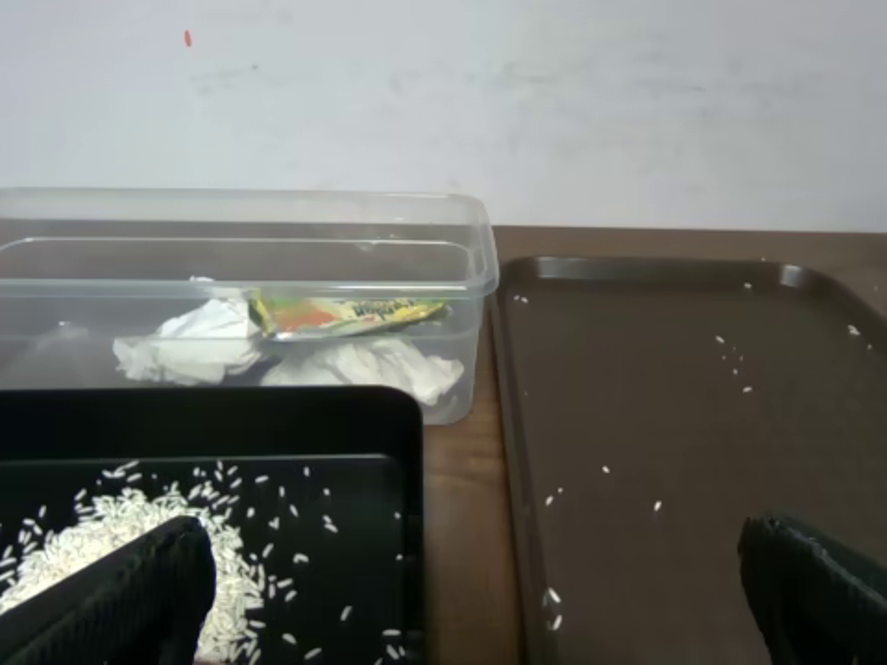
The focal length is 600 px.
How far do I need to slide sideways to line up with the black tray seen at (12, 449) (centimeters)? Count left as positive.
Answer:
24.1
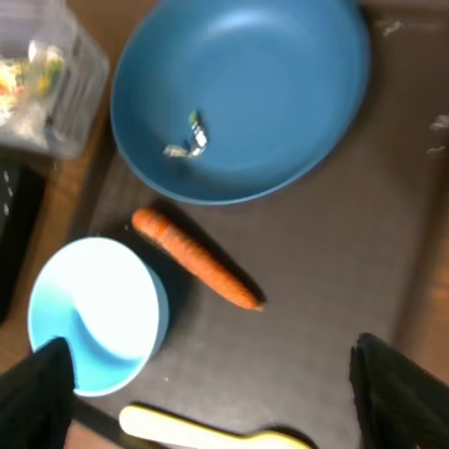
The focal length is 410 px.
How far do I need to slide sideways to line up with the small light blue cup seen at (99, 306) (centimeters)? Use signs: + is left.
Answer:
9.6
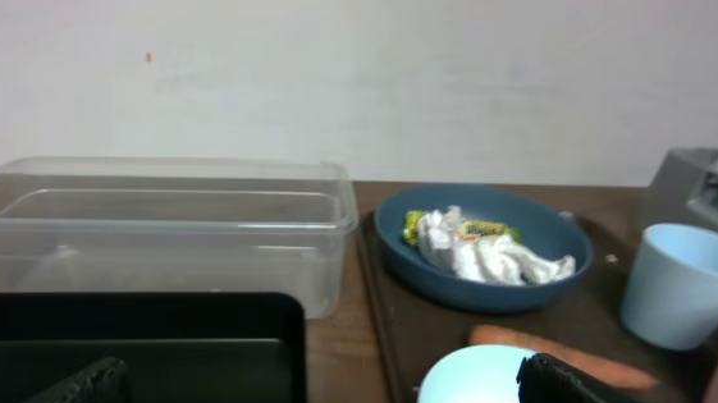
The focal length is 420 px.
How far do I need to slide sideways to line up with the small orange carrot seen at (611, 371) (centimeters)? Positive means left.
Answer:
-20.7
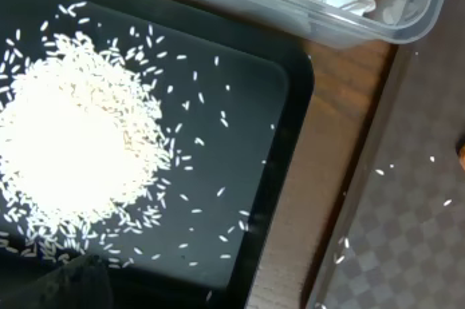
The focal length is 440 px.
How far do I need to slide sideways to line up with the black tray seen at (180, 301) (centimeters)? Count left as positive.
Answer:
7.7
